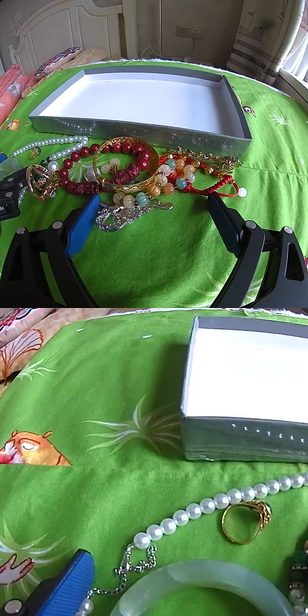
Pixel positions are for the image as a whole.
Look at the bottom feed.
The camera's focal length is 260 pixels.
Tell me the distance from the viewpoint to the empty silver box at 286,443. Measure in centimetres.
12.3 cm
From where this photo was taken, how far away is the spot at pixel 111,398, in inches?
7.9 in
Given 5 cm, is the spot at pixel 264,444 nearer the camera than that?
no
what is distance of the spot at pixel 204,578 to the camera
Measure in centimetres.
9.2 cm
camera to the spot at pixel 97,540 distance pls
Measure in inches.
4.9 in
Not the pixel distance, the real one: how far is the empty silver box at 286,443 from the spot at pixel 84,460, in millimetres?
120 mm
